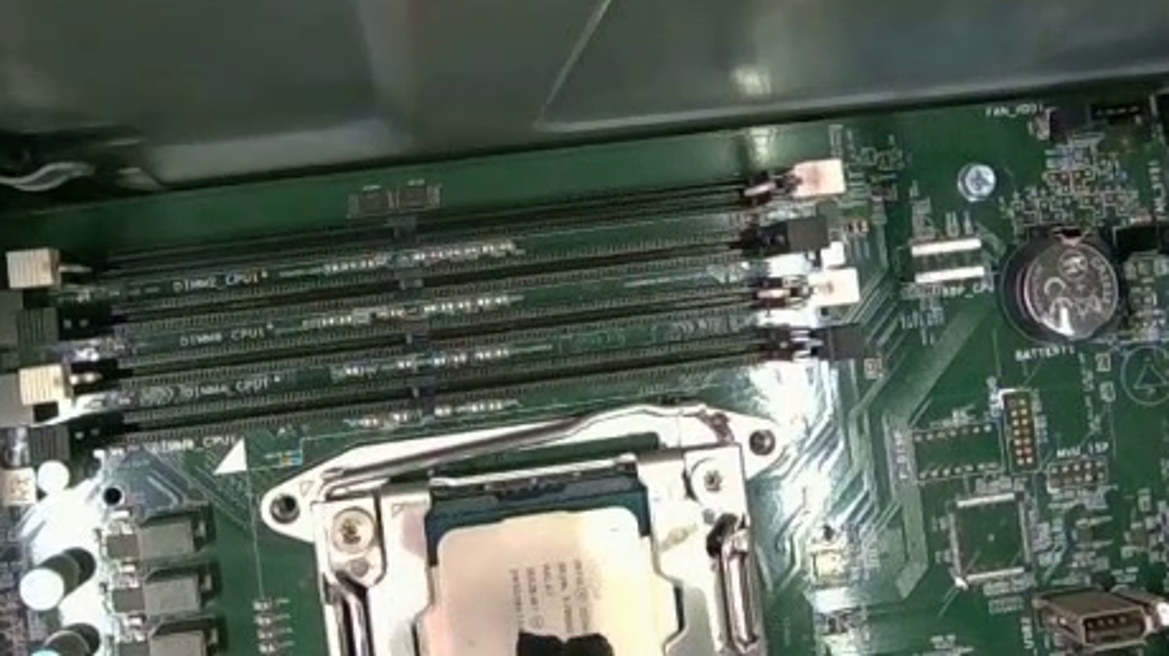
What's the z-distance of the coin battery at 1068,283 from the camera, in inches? 7.9 inches
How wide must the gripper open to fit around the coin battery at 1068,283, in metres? 0.024 metres
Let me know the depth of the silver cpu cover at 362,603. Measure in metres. 0.188 metres
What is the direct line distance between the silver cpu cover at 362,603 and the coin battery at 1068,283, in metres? 0.153 metres
